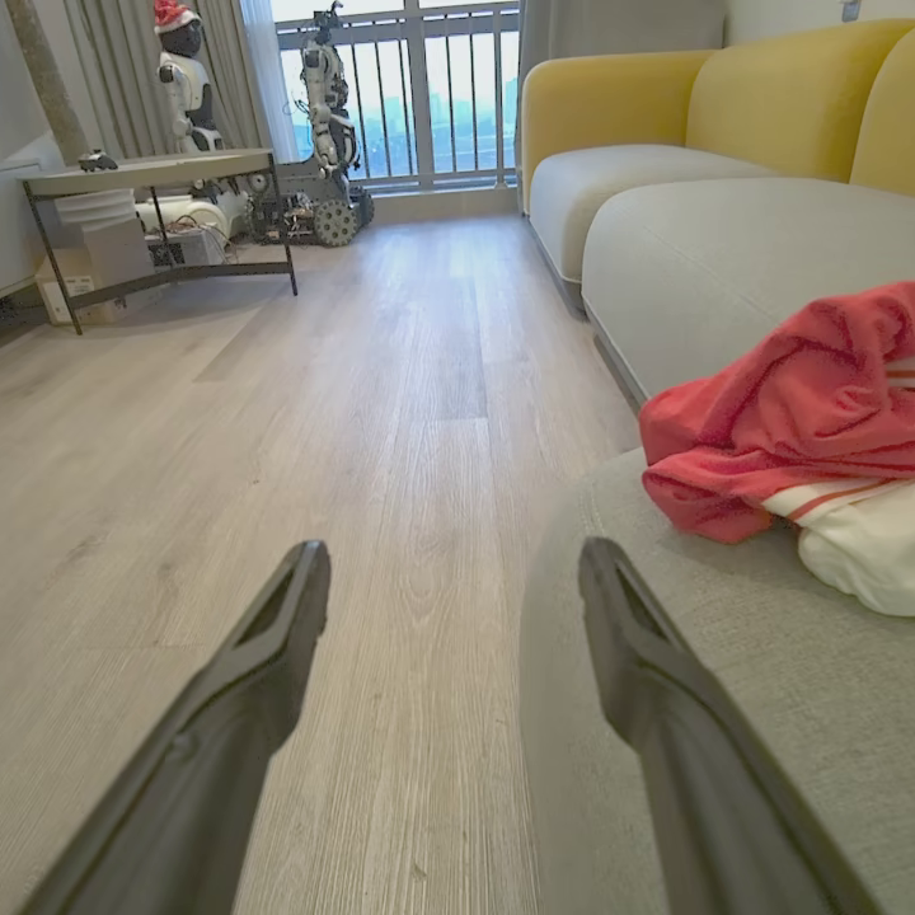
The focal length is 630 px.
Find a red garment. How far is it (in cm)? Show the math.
Location: (802, 417)
Edge pixels: (811, 304), (872, 479)
Apparent size = √((872 - 811)² + (479 - 304)²) = 185 px
Real size ≈ 7.5 cm
Distance = focal length · real size / apparent size = 630 · 7.5 / 185 = 25.5 cm
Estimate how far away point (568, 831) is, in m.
0.283
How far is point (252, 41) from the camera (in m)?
2.945
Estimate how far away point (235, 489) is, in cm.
111.6
